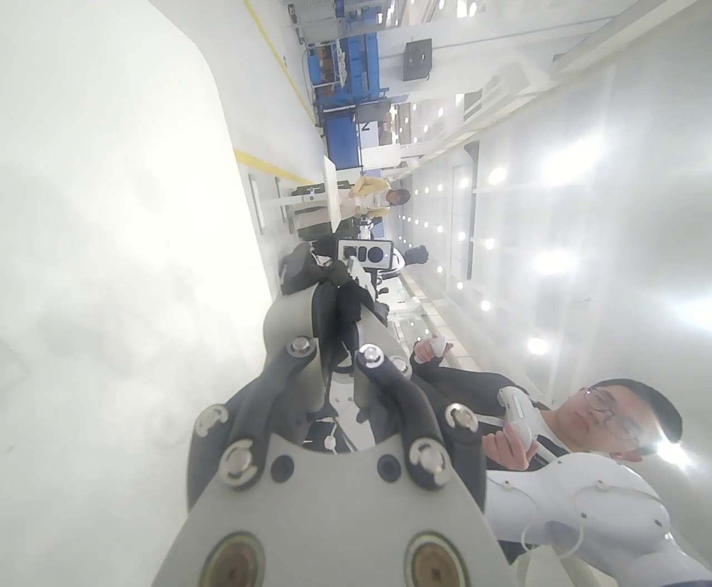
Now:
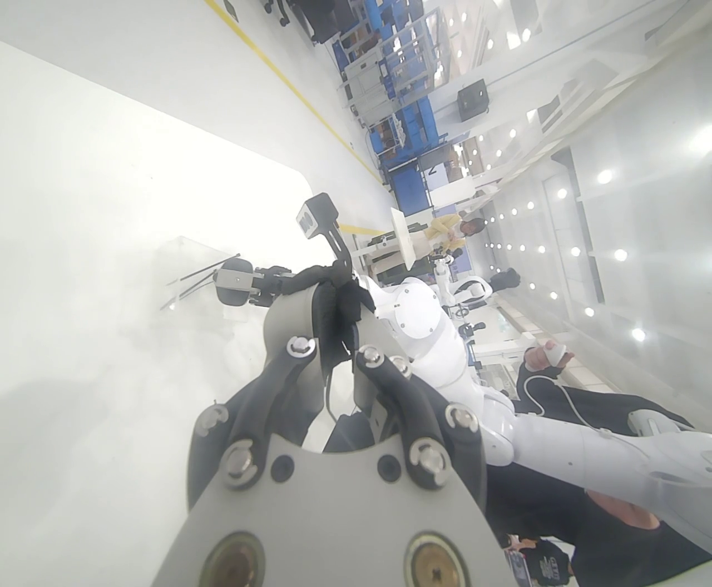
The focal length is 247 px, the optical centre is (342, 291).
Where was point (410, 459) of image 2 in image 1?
on the gripper
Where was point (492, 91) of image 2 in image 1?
[435, 58]
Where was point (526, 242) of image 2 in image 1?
[430, 220]
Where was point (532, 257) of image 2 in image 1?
[431, 234]
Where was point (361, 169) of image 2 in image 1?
[291, 97]
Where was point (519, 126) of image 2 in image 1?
[447, 106]
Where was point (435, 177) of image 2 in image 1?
[368, 134]
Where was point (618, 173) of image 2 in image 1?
[505, 176]
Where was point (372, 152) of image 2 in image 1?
[308, 81]
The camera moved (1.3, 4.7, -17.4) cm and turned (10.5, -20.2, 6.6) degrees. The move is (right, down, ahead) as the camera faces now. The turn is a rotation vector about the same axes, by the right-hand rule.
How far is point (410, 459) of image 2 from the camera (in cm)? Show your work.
In image 1: it moves with the camera, so can't triangulate
Depth by eye ≈ 6.0 cm
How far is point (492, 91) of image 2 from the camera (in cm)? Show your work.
In image 1: (435, 58)
Lens distortion: small
With the camera's turn undone = (435, 58) rotated by (-10.5, 20.2, -6.6) degrees = (500, 86)
Shift in x = 500 - 492 = 8 px, too small to triangulate
Depth by eye ≈ 442.1 cm
